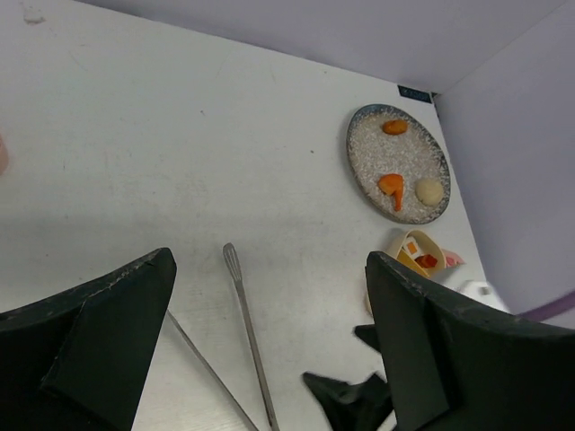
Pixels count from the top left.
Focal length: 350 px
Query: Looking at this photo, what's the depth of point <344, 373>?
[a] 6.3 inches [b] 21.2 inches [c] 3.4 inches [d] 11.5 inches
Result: b
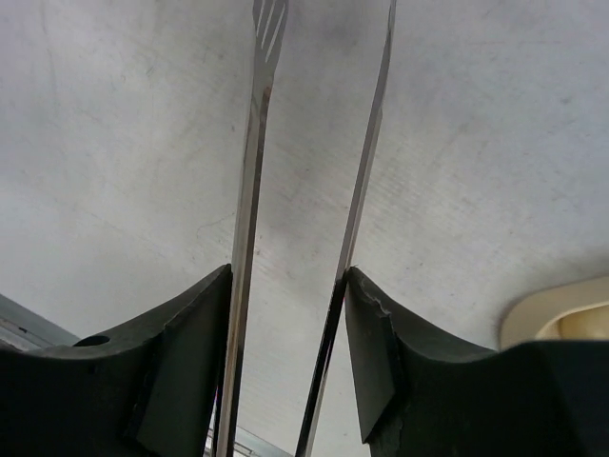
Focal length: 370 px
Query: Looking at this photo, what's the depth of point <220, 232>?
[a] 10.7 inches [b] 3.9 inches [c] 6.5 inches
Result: a
